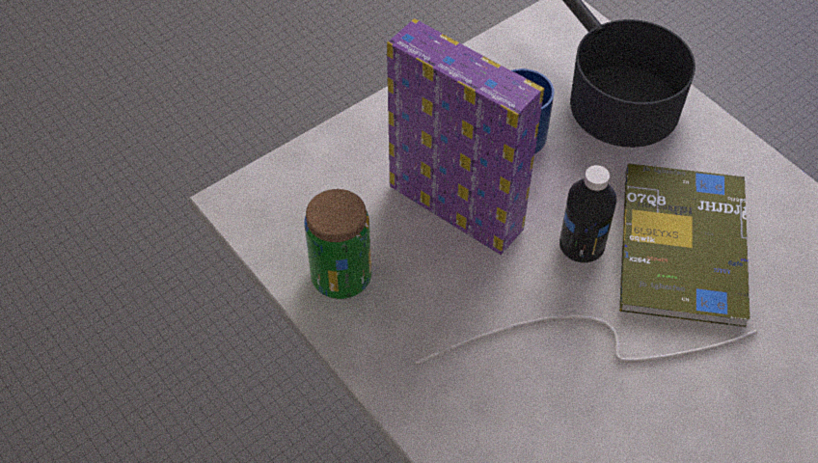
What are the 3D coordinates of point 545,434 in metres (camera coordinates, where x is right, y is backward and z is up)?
(0.165, -1.340, -0.246)

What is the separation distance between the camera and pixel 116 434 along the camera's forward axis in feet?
6.874

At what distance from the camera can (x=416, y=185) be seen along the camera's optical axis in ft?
4.981

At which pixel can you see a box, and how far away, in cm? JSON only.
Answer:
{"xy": [460, 134], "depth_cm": 137.0}

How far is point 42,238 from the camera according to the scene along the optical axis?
2.366 meters

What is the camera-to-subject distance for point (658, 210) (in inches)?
59.85

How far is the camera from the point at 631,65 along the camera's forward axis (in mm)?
1700

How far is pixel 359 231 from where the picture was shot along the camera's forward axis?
135.6cm

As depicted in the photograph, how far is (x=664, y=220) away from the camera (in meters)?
1.510

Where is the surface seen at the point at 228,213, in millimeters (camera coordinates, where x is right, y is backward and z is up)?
(-252, -1539, 25)

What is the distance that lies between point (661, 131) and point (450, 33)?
1.222m

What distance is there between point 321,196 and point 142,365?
95.9 centimetres

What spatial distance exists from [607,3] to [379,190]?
1.453 m

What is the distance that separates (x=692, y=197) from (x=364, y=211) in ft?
1.575

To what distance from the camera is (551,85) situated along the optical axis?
155.5cm

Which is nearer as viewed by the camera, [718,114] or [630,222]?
[630,222]

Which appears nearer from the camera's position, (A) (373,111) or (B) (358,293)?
(B) (358,293)

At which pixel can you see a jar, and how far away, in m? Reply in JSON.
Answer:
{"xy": [339, 243], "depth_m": 1.355}
